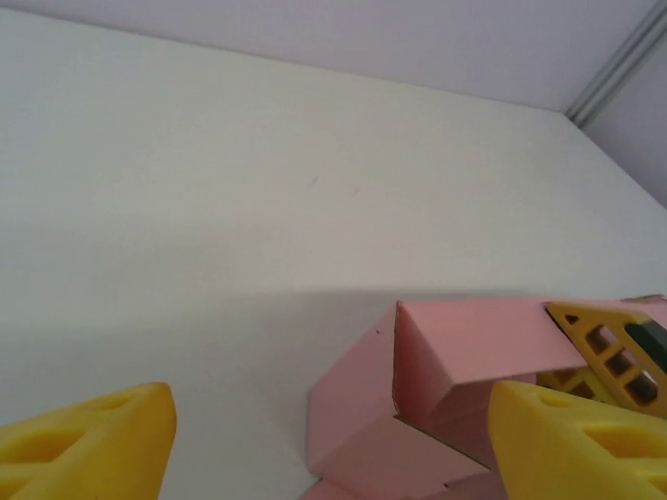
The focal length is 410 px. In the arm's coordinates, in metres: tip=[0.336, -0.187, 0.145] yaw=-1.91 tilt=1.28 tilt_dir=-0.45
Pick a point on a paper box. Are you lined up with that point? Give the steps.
Paper box: at (469, 339)
Going straight down, the gripper lands: below the image
Offset right in the image ≈ 0.066 m
Offset up in the image ≈ 0.049 m
Image right, in the arm's axes = (cos(yaw), sin(yaw)) = (cos(-1.91), sin(-1.91)) = (-0.333, -0.943)
Image up, in the arm's axes = (-sin(yaw), cos(yaw)) = (0.943, -0.333)
Move = offset right × image right + offset up × image up = 0.066 × (-0.333, -0.943) + 0.049 × (0.943, -0.333) = (0.024, -0.079) m
New position = tip + move = (0.336, -0.187) + (0.024, -0.079) = (0.360, -0.266) m
Distance to move = √(0.024² + (-0.079)²) = 0.083 m
Lined up (within 0.02 m)? 0.083 ≥ 0.02, so no
